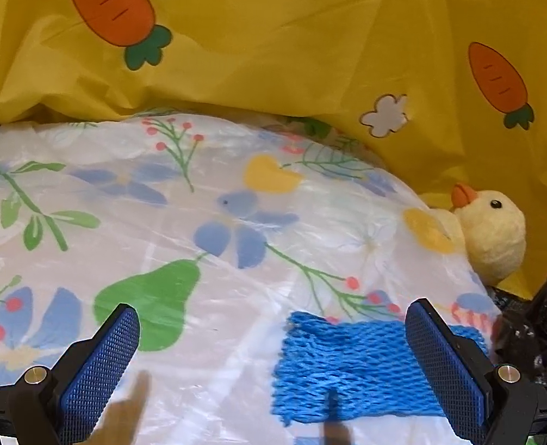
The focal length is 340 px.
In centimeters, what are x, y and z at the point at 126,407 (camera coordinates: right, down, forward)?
(-7.5, 9.5, 13.8)

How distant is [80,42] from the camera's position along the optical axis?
29.3cm

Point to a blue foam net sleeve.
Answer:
(353, 371)

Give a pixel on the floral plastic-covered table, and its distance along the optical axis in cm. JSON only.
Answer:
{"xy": [58, 249], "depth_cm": 20.5}

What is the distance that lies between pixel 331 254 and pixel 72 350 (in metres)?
0.229

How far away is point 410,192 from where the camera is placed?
412mm

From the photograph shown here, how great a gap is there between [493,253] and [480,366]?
1.309 ft

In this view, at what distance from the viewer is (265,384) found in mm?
173

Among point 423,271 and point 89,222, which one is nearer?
point 89,222

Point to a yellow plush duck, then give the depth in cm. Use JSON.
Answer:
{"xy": [490, 236], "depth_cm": 38.2}

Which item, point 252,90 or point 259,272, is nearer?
point 259,272

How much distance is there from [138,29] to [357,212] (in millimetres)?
327

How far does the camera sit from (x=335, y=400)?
6.50 inches

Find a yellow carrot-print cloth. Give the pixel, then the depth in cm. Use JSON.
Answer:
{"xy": [303, 4], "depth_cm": 27.1}

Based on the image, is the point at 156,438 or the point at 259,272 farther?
the point at 259,272

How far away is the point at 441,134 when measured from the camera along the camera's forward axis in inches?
17.77

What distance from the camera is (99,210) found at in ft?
0.818

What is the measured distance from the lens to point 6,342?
0.447 ft

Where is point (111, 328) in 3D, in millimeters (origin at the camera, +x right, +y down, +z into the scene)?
(-49, 32, 89)

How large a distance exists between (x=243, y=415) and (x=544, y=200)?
1.896 ft

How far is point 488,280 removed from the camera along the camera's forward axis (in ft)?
1.352
